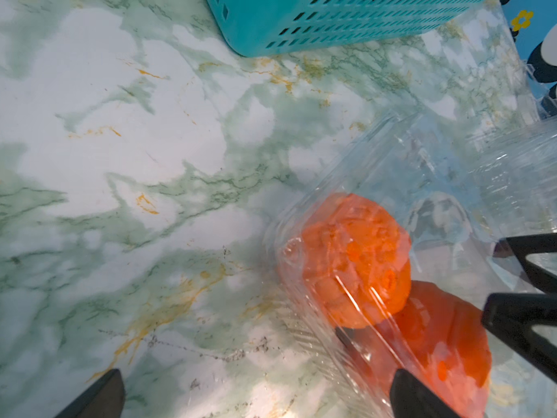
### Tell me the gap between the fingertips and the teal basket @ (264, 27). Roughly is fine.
approx. 17 centimeters

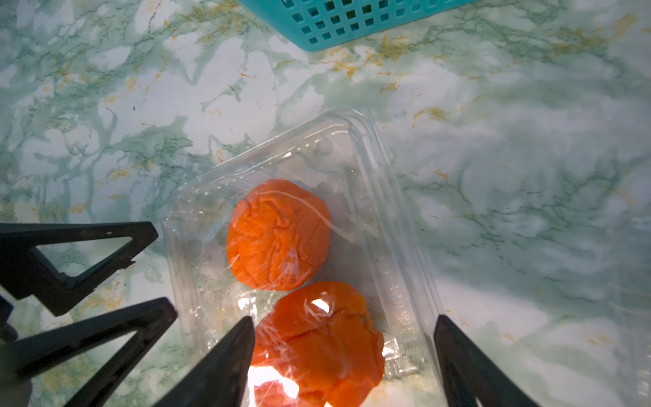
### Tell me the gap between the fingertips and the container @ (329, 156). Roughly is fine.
approx. 12 centimeters

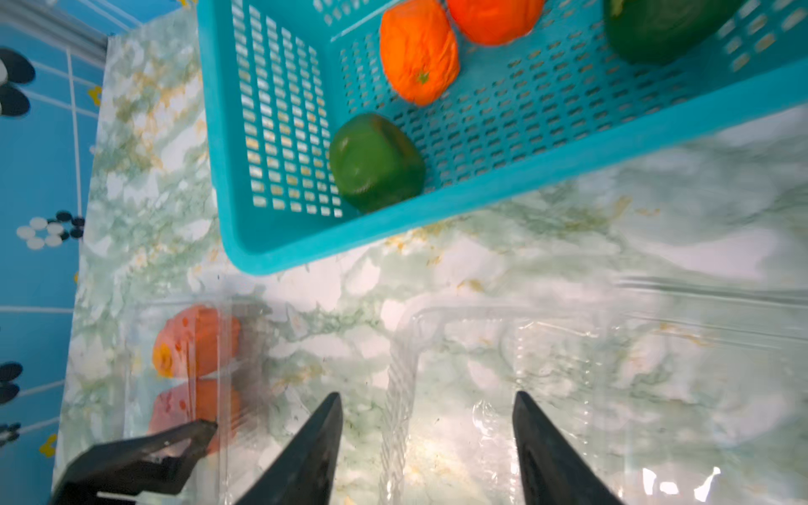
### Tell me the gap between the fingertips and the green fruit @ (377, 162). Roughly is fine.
approx. 15 centimeters

